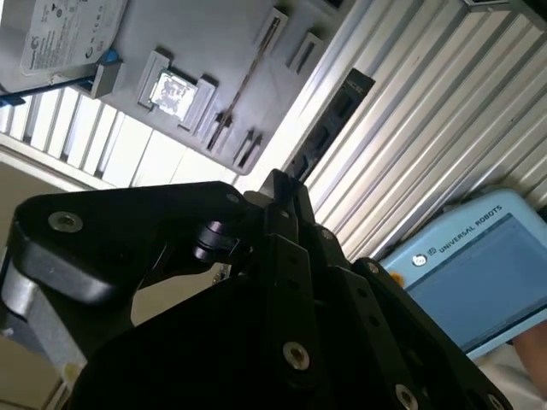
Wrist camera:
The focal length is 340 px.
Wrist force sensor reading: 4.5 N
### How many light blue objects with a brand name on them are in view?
One

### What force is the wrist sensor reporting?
The wrist sensor is reporting a force of 4.5 N.

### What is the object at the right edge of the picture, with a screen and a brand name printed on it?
A robot teach pendant

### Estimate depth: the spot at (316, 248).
about 11.3 cm

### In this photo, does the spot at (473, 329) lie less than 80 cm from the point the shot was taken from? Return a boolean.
true

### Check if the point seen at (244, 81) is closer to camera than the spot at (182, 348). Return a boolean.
false

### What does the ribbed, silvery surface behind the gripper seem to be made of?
Metal

